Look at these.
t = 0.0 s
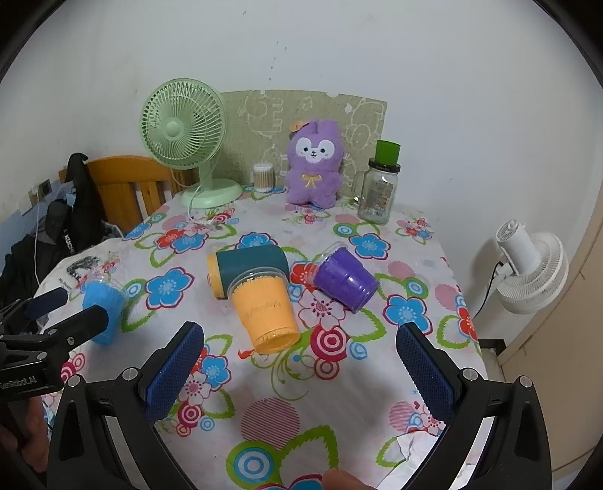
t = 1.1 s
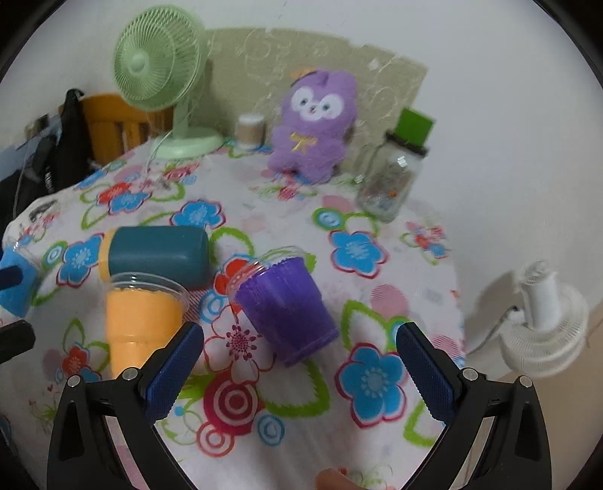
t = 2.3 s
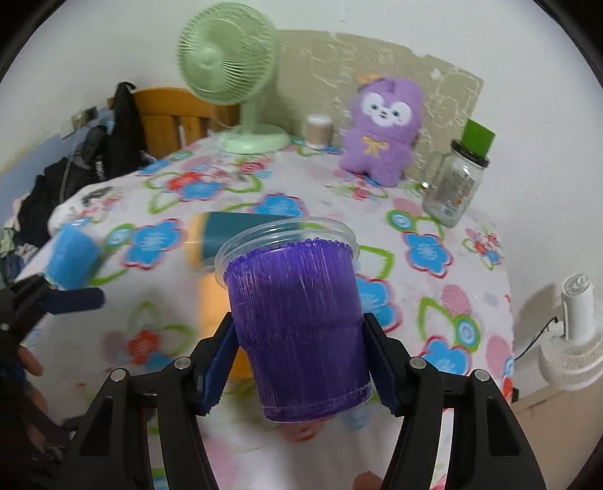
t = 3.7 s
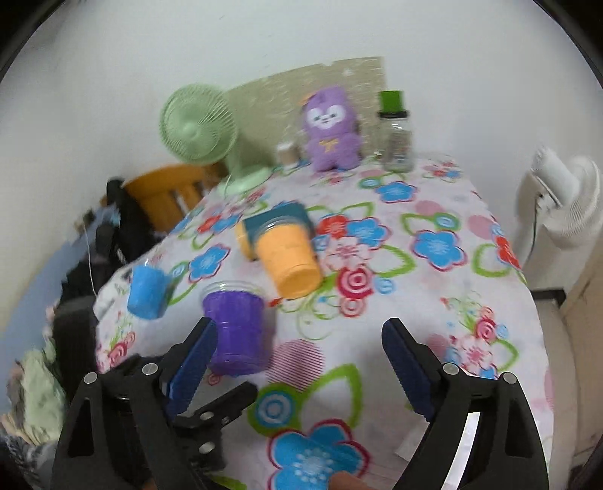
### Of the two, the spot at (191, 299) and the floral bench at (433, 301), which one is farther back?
spot at (191, 299)

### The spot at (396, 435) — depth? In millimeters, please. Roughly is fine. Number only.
137

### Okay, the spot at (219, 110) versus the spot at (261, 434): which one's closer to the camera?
spot at (261, 434)

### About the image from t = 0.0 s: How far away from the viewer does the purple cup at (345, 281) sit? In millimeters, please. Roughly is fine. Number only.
294

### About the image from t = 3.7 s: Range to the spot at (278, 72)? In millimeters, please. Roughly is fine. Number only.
487

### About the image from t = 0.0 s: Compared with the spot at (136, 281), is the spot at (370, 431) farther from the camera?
no

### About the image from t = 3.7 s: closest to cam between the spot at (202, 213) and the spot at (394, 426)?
spot at (394, 426)

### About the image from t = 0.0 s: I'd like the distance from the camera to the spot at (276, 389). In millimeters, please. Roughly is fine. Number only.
221

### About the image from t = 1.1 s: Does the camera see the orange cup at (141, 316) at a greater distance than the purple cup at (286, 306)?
no

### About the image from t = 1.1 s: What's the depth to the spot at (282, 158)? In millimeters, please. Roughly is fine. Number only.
388

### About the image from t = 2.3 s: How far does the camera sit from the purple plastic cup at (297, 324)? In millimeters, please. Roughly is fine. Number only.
85

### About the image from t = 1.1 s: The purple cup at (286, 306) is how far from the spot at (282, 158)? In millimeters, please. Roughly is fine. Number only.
308

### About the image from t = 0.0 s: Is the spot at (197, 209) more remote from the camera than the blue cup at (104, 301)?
yes

